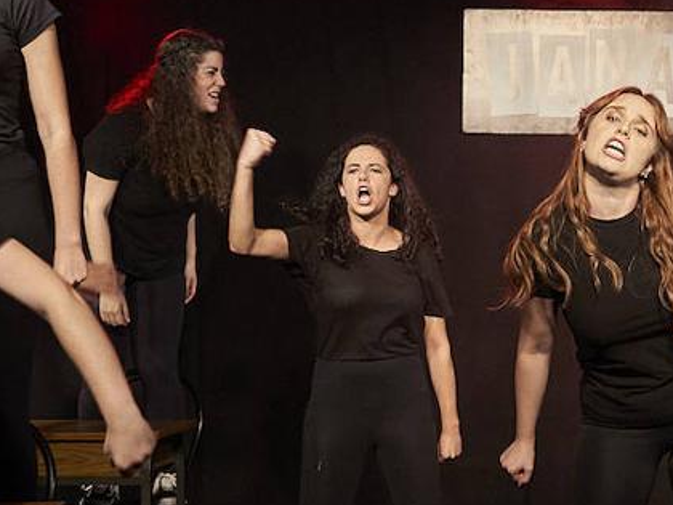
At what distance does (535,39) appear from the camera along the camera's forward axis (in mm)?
6811

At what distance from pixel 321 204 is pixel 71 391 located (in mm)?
1973

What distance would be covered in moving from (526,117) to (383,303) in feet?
8.37

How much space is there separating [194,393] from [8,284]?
3.34 metres

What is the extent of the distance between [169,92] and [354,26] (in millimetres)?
1534

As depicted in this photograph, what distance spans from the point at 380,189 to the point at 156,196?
4.73ft

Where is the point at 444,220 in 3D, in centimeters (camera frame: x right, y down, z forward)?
(57, -17, 689)

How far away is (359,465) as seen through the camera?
452 centimetres

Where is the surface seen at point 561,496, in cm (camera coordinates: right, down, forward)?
(117, 126, 676)

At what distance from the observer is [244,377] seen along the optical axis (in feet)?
22.8

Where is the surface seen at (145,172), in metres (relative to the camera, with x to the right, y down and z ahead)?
(-0.82, -0.35, 5.83)

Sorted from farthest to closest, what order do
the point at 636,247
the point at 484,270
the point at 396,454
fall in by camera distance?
the point at 484,270 → the point at 396,454 → the point at 636,247

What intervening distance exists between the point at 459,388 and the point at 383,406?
8.07 ft

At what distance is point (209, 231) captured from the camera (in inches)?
274

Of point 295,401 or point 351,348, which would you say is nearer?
point 351,348

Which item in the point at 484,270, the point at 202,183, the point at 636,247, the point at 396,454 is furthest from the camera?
the point at 484,270

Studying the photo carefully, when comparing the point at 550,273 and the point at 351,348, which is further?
the point at 351,348

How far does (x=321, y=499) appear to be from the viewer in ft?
14.6

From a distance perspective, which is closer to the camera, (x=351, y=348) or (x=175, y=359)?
(x=351, y=348)

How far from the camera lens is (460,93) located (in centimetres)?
687

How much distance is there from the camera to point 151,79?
568 centimetres

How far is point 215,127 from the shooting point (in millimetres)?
5862

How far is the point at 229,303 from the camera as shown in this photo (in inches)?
274
